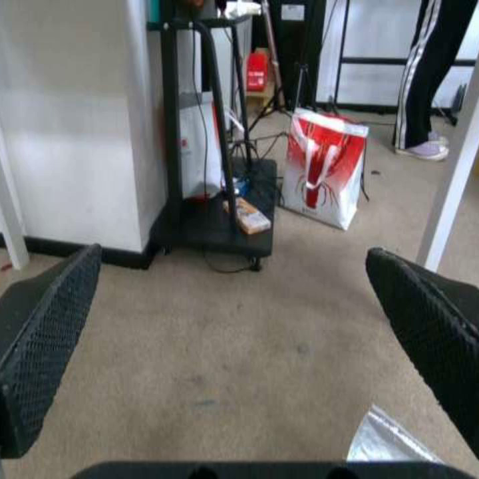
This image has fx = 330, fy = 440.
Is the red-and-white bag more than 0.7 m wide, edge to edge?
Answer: no
